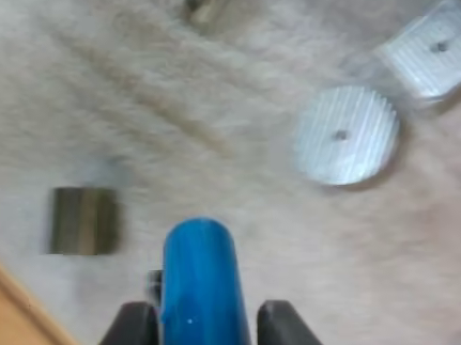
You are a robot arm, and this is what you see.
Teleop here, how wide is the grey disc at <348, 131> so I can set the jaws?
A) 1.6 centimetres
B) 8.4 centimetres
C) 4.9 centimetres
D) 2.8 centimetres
C)
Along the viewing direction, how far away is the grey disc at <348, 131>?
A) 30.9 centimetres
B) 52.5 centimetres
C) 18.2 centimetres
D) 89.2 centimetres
A)
